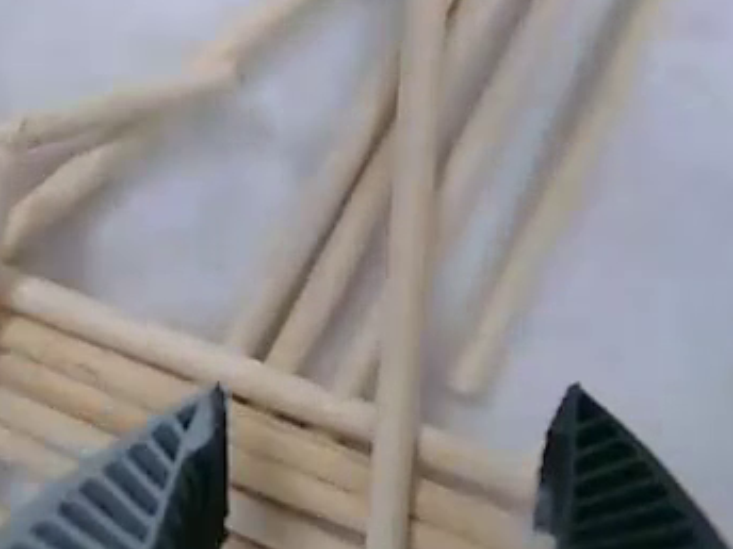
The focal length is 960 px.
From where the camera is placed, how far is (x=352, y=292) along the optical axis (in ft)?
0.468

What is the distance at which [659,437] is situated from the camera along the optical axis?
145 mm

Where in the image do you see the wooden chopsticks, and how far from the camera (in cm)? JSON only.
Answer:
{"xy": [137, 341], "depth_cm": 14.5}

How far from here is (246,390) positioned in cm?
14.5

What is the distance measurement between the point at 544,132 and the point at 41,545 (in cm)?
8.4

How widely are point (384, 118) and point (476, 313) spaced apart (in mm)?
31

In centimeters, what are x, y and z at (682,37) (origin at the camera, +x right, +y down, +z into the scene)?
(4.2, -3.1, 13.1)

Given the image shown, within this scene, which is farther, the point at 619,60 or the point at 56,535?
the point at 619,60

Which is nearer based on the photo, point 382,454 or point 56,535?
point 56,535

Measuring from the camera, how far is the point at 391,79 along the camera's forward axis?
13.5 centimetres

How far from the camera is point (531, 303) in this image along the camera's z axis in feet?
0.461

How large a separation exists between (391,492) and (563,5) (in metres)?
0.074

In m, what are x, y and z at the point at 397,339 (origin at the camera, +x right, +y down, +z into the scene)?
(0.004, 0.009, 0.141)

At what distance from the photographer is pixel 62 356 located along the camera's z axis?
0.481 feet

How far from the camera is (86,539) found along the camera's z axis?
9.9 cm

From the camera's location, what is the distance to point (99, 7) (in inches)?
5.29

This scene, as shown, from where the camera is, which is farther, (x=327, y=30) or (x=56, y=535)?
(x=327, y=30)

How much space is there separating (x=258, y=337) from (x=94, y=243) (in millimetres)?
29
